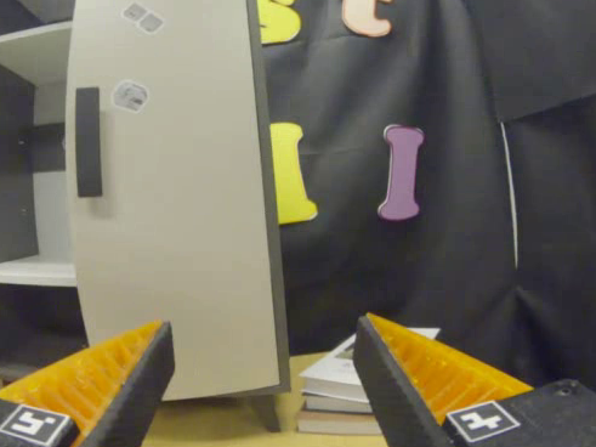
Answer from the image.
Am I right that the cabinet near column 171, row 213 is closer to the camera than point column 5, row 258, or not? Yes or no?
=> Yes
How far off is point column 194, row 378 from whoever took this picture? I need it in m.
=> That's 0.496 metres.
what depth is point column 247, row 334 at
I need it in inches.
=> Close to 20.1 inches.
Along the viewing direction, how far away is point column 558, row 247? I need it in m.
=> Point column 558, row 247 sits about 0.902 metres away.
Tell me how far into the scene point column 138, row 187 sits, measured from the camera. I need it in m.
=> 0.457 metres from the camera.
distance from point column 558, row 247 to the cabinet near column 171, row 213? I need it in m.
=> My estimate is 0.988 metres.
